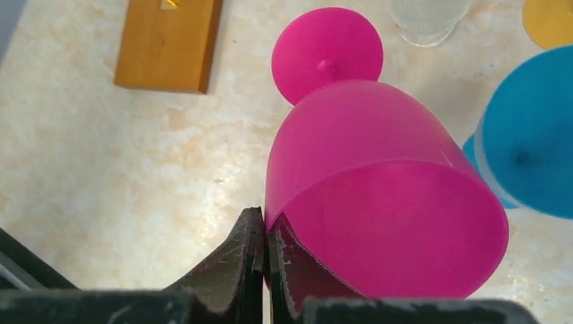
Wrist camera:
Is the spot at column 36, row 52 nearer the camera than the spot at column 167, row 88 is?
no
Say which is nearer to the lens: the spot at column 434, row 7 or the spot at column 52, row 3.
the spot at column 434, row 7
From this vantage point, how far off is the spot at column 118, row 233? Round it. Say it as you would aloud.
forty-five centimetres
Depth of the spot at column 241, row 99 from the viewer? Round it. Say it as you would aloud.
forty-two centimetres
